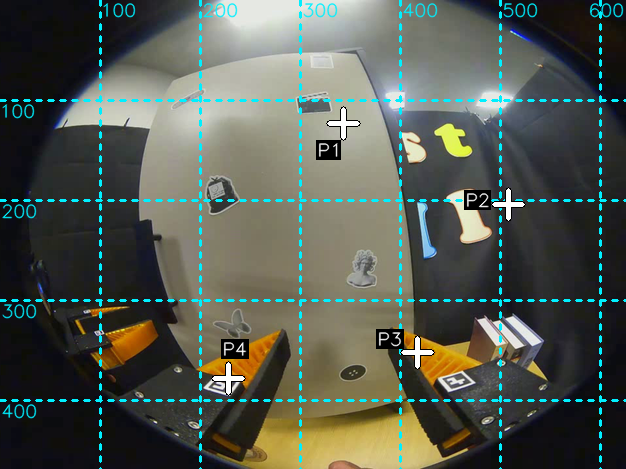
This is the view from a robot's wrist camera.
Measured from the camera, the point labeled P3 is nine centimetres away.
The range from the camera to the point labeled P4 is seven centimetres.
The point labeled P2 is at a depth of sixty-two centimetres.
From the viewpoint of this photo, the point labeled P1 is twenty-six centimetres away.
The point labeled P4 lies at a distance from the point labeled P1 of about thirty-three centimetres.
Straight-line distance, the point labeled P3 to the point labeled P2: one hundred one centimetres.
